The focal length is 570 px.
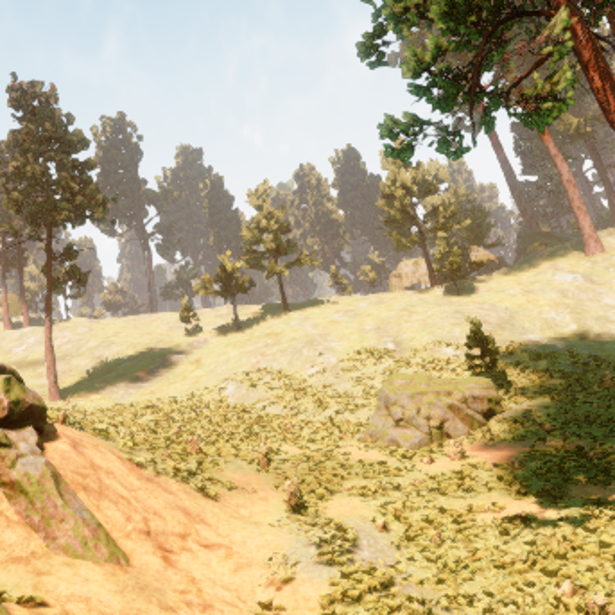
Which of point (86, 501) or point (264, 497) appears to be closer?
point (86, 501)

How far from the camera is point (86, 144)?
43173 mm

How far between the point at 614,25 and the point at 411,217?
37287 mm

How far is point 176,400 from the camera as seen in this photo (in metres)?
37.0

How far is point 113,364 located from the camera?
4801 cm

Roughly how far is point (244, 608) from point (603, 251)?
2105 inches

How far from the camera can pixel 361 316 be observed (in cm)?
4775

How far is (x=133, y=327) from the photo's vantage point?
61.9m

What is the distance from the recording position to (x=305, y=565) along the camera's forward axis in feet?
47.4

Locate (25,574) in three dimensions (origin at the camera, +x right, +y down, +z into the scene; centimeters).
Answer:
(-545, 502, 1169)

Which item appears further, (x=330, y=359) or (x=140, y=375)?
(x=140, y=375)

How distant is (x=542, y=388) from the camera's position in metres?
28.6

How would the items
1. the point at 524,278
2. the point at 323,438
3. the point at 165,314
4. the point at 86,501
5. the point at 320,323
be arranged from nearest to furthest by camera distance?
the point at 86,501 → the point at 323,438 → the point at 320,323 → the point at 524,278 → the point at 165,314

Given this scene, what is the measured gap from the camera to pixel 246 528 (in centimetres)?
1619

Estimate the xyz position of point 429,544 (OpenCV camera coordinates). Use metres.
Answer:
(3.03, 5.82, 15.80)

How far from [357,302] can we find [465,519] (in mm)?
41196

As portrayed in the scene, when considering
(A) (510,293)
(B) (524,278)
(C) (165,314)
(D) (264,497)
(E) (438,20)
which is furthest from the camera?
(C) (165,314)

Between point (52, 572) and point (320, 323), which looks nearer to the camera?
point (52, 572)

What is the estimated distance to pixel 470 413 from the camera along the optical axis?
83.4 ft

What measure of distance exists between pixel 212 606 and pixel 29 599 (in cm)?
367

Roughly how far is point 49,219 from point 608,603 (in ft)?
124

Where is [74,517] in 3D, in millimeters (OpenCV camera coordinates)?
(-5069, 4404, 12979)

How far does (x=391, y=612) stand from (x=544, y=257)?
5591 cm
